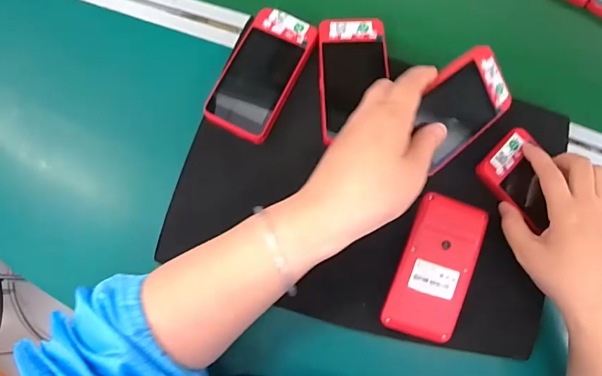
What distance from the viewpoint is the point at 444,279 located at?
341 mm

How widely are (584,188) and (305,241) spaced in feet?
0.756

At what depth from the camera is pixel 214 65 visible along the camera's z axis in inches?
16.27

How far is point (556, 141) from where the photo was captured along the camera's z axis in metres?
0.377

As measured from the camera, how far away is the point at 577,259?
27.7 centimetres

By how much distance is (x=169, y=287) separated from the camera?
0.884 feet

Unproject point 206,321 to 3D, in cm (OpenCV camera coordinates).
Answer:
(-6.2, 8.6, 26.2)

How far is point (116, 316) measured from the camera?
0.837 ft

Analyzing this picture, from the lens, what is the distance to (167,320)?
10.33 inches

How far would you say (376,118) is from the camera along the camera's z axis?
0.287 metres

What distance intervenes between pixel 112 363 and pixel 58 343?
0.040 metres

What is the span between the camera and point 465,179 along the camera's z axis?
0.370m

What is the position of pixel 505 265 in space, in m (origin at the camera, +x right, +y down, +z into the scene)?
(0.174, 0.074, 0.344)

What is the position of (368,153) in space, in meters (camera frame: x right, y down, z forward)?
(0.043, -0.023, 0.275)
